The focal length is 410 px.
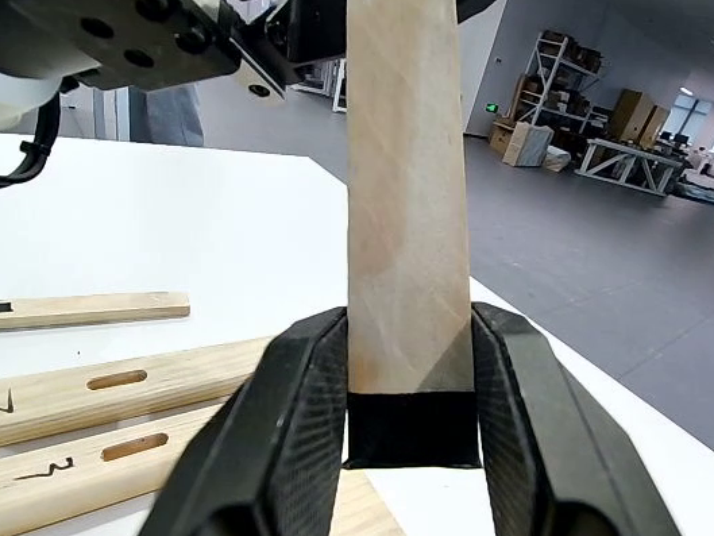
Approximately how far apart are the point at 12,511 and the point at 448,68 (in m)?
0.262

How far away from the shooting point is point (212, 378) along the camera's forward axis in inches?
12.00

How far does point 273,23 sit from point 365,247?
4.14 inches

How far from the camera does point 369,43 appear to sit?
0.356ft

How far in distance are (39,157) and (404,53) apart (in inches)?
6.61

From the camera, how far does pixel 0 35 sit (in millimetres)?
116

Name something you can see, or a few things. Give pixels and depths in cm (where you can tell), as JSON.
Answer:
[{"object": "crossbar", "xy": [409, 154], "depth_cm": 10.2}, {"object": "black band", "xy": [412, 427]}]

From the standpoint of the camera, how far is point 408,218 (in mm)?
99

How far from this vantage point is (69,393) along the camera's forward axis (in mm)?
273

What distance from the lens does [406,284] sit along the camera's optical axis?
9.5 centimetres

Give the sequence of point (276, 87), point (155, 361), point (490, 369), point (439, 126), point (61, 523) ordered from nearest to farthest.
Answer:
1. point (490, 369)
2. point (439, 126)
3. point (276, 87)
4. point (61, 523)
5. point (155, 361)

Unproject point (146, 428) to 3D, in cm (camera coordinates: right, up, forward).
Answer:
(-12.2, -9.4, 24.8)

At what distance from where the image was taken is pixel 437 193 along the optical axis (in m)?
0.099

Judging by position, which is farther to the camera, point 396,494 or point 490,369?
point 396,494

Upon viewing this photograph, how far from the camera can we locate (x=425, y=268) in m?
0.095

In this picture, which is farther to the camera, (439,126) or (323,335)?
(439,126)

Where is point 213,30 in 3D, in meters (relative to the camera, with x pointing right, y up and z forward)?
(-0.035, 0.060, 0.112)

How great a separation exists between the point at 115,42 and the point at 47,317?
0.313m
